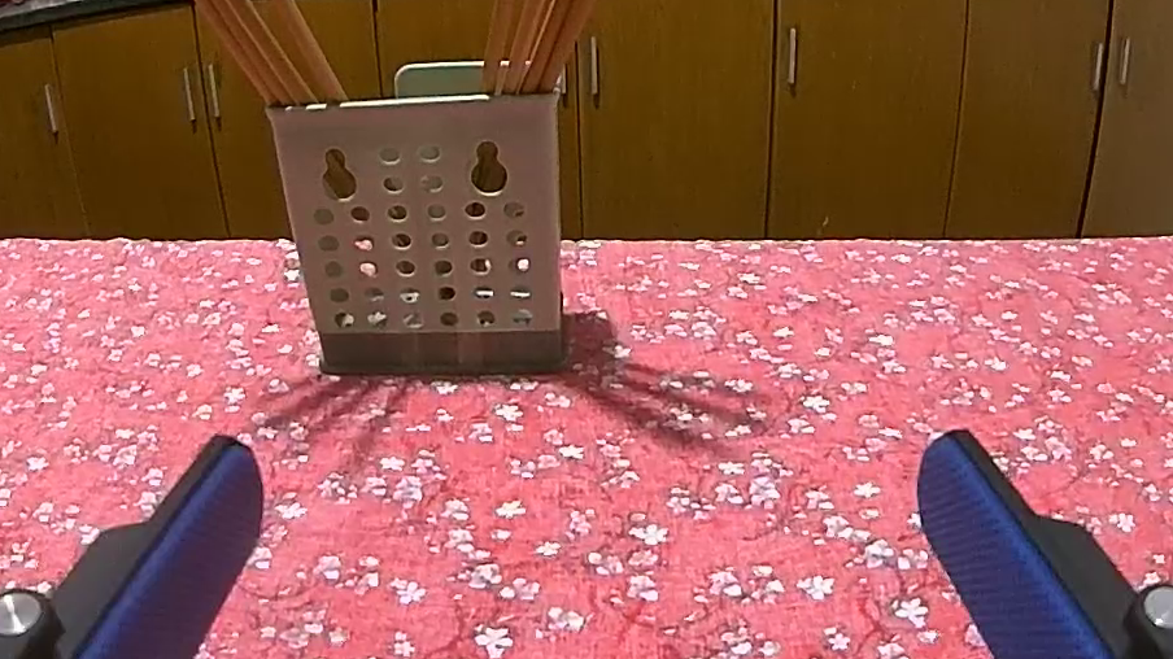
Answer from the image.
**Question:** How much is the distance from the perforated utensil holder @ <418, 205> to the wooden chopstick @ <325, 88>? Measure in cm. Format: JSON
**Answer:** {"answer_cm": 6.8}

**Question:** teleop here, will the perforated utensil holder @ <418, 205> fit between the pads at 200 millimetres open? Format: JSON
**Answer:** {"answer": true}

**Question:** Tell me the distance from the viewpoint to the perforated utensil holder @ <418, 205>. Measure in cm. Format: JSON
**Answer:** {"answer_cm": 35.7}

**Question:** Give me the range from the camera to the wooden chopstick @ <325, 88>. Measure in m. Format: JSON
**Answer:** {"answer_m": 0.337}

